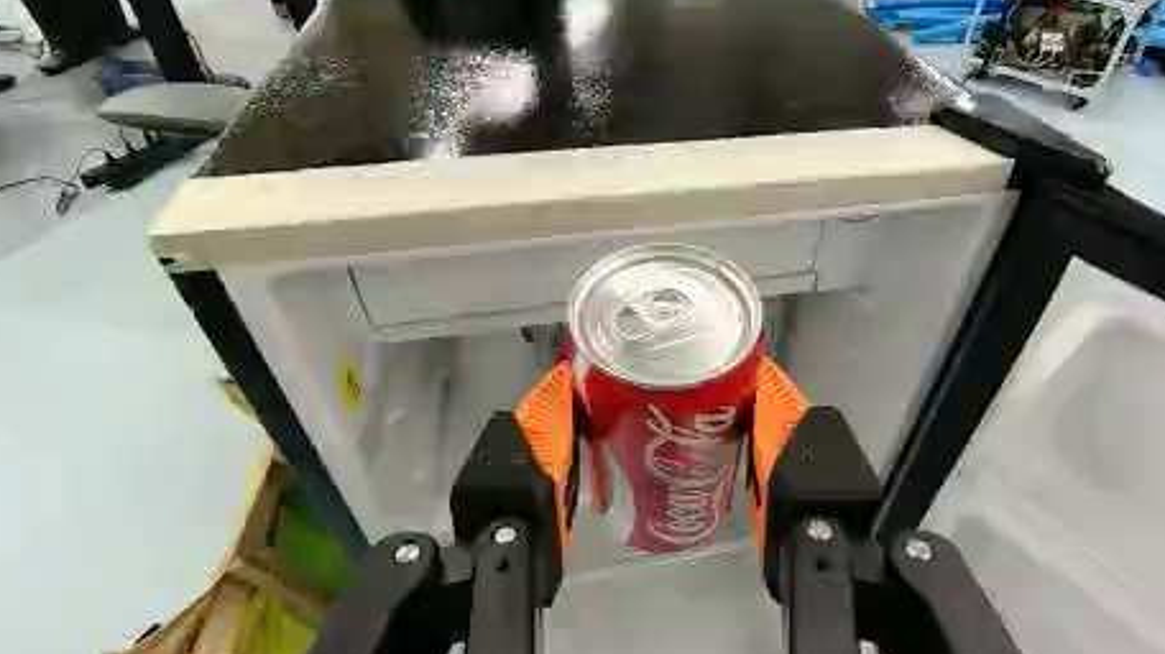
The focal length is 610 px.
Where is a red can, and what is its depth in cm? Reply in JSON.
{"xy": [665, 318], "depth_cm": 18.0}
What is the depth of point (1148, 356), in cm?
30.0
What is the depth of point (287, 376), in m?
0.33
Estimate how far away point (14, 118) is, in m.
2.10
